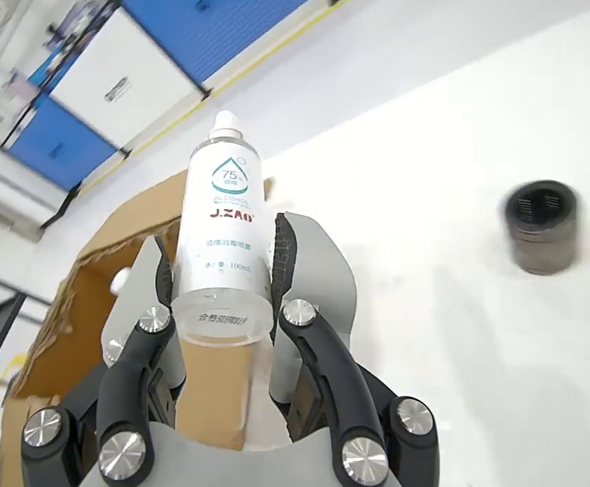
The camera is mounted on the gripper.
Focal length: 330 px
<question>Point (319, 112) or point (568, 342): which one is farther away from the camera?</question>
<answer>Point (319, 112), I'd say.</answer>
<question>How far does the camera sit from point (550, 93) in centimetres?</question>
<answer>About 39.3 cm.</answer>
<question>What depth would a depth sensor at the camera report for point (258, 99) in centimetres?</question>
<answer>Around 257.8 cm.</answer>
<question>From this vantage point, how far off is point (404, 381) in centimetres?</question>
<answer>32.9 cm from the camera.</answer>
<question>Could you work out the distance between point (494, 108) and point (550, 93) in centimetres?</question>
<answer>Just about 5.9 cm.</answer>
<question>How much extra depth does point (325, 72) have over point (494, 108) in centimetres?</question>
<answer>Around 172.9 cm, I think.</answer>
